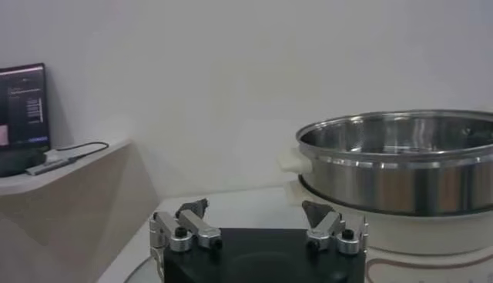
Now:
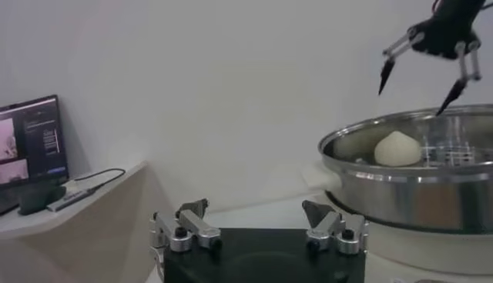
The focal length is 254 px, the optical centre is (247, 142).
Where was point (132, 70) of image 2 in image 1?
[125, 46]
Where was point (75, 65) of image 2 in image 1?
[66, 35]
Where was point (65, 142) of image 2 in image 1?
[49, 112]
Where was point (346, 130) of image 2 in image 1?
[324, 123]
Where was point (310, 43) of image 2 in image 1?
[302, 39]
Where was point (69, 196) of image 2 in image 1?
[50, 162]
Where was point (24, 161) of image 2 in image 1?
[4, 127]
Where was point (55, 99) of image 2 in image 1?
[42, 68]
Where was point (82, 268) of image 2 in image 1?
[55, 241]
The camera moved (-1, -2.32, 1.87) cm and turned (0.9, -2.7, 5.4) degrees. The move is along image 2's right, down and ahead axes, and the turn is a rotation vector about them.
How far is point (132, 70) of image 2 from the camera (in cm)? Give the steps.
In image 1: (125, 46)
Lens distortion: small
With the camera's turn undone = (125, 46) rotated by (-0.9, 2.7, -5.4) degrees = (132, 64)
Shift in y = 64 - 70 = -6 px, too small to triangulate
Depth by eye: about 71.3 cm
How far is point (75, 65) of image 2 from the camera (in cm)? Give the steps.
In image 1: (66, 35)
Lens distortion: small
With the camera's turn undone = (66, 35) rotated by (-0.9, 2.7, -5.4) degrees = (76, 59)
Shift in y = 59 - 65 = -6 px, too small to triangulate
Depth by eye: about 72.8 cm
